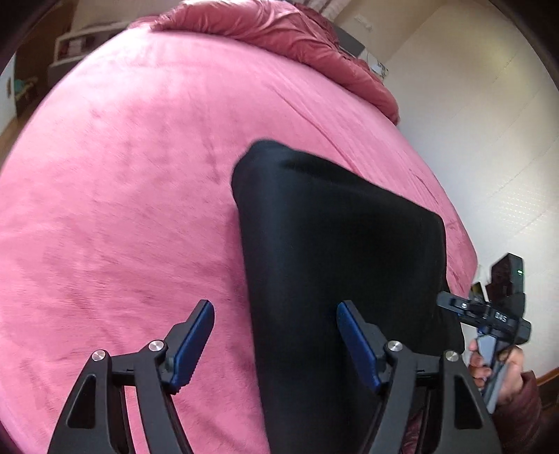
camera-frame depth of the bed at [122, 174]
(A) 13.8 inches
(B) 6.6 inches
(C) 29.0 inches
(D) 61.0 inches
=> B
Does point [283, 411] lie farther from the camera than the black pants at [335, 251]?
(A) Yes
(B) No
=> B
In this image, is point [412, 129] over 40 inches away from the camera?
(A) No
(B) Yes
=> B
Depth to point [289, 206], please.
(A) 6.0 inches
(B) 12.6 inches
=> A
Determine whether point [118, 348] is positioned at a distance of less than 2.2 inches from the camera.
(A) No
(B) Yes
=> A
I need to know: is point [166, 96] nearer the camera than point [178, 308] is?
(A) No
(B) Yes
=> A
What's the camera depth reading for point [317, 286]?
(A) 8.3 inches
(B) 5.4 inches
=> B
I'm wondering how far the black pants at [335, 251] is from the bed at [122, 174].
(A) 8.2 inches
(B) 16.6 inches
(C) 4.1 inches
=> A
